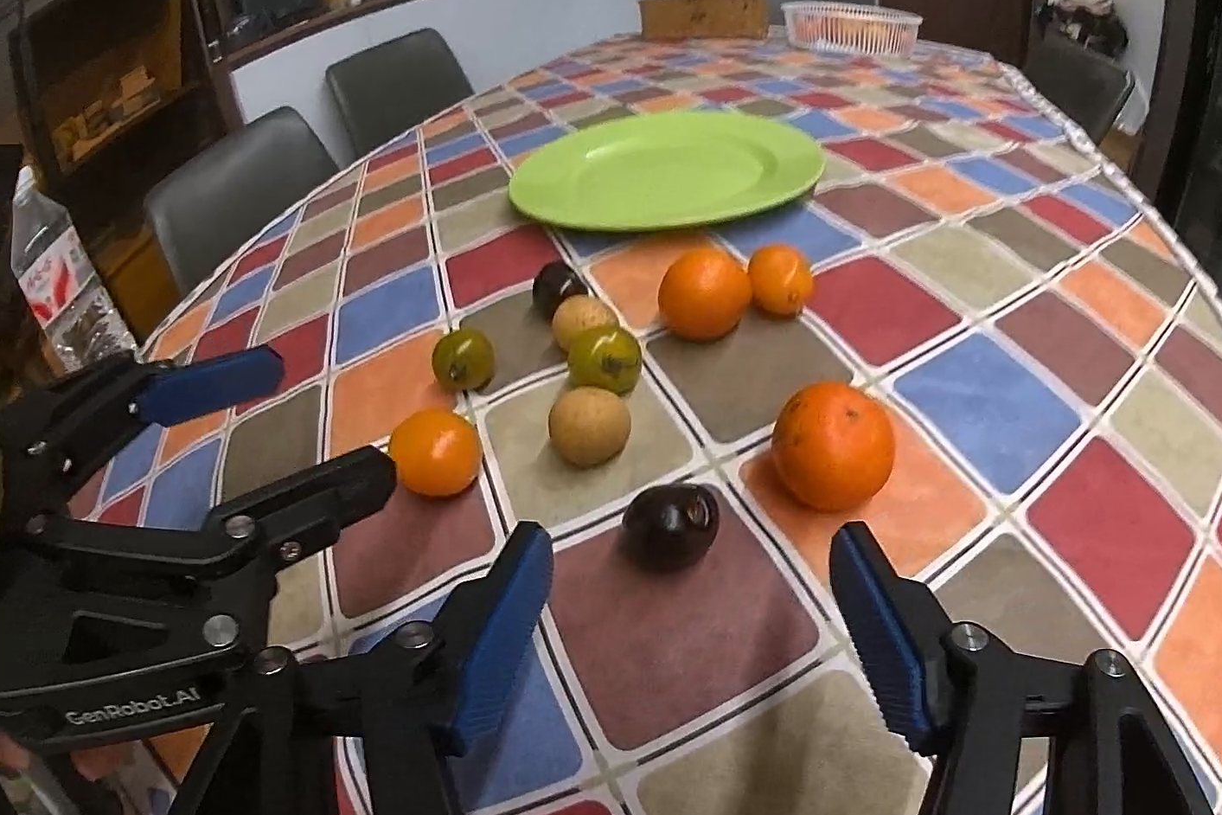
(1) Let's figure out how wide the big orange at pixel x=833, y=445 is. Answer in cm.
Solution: 3.9 cm
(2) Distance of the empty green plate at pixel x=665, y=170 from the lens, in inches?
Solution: 14.2 in
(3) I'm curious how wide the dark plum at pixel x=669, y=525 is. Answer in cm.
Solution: 2.8 cm
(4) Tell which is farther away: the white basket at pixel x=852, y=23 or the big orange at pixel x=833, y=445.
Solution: The white basket
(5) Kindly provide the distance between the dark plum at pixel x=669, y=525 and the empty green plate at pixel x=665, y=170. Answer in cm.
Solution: 29.1 cm
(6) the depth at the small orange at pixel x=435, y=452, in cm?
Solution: 16.5 cm
